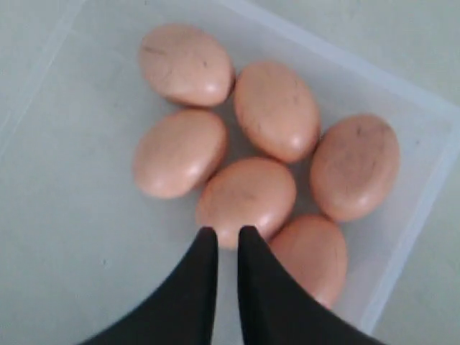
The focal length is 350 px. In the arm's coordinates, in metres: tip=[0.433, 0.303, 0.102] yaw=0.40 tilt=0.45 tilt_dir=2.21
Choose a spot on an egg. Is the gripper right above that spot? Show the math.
Egg: pixel (246, 200)
Where the gripper would land: (238, 230)
Error right in the picture: about 0.004 m
Error up in the picture: about 0.015 m
Picture right, in the arm's axes = (cos(yaw), sin(yaw)) = (cos(0.40), sin(0.40)) = (0.921, 0.389)
Picture up, in the arm's axes = (-sin(yaw), cos(yaw)) = (-0.389, 0.921)
Move = error right * picture right + error up * picture up = 0.004 * (0.921, 0.389) + 0.015 * (-0.389, 0.921) = (-0.002, 0.015) m
Target = tip + move = (0.433, 0.303) + (-0.002, 0.015) = (0.431, 0.318) m
Distance to move = sqrt((-0.002)^2 + 0.015^2) = 0.015 m
Lined up (within 0.02 m)? 0.015 < 0.02, so yes
